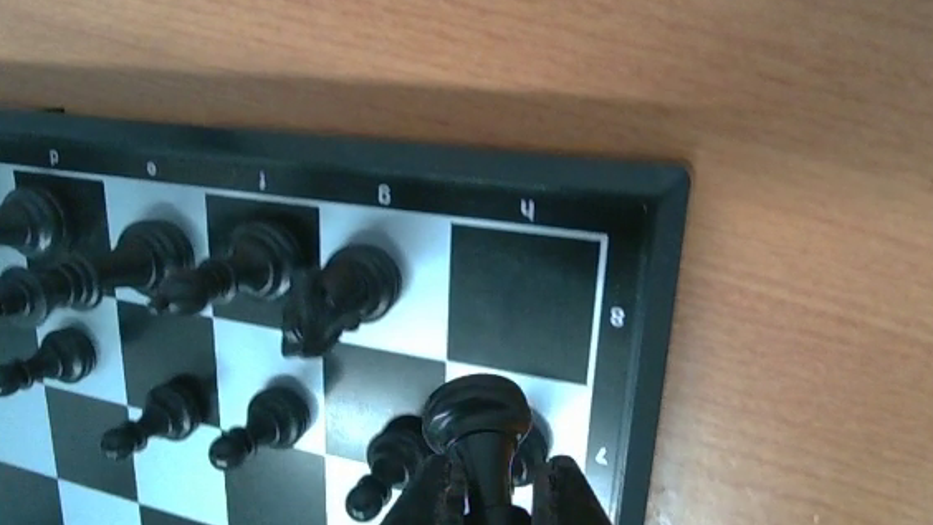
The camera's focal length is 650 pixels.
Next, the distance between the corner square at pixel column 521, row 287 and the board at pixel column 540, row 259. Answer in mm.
7 millimeters.
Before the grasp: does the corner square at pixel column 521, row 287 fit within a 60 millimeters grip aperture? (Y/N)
Y.
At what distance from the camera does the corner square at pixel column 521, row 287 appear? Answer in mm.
135 millimeters.
